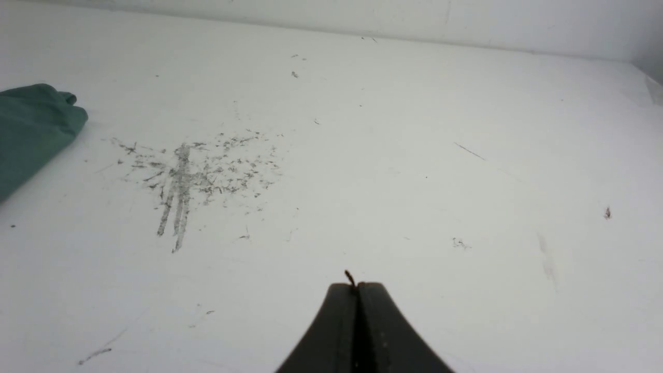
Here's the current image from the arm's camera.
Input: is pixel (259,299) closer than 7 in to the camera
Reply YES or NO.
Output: NO
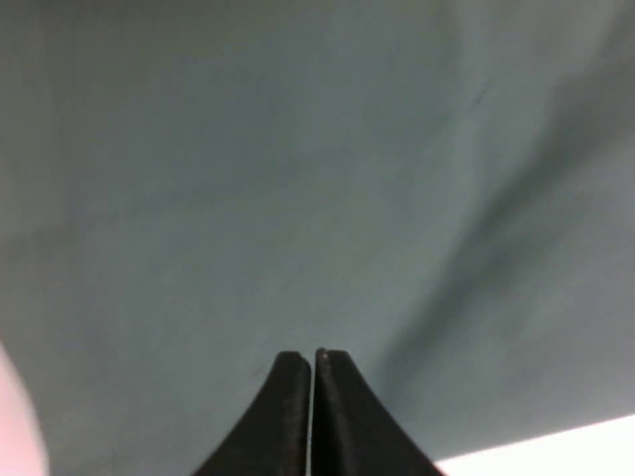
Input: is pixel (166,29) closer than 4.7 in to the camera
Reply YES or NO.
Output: NO
